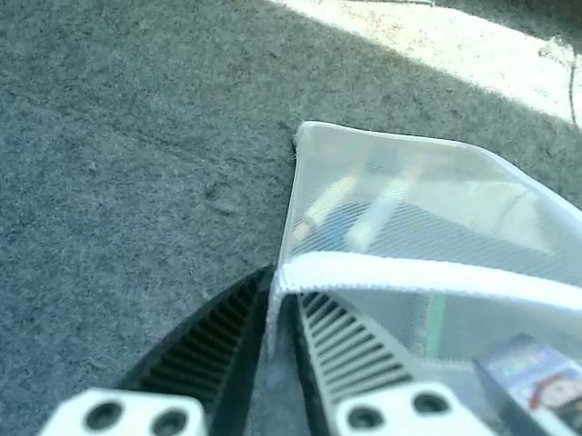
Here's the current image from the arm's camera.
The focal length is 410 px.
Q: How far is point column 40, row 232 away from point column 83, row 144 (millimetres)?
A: 65
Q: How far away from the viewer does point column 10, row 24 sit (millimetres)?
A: 295
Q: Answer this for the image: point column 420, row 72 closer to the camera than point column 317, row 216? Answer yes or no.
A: no
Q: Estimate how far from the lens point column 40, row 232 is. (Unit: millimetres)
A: 273
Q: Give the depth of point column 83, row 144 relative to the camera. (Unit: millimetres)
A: 284
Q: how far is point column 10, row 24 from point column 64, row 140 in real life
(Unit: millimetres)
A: 99
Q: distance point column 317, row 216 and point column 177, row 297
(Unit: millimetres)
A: 107
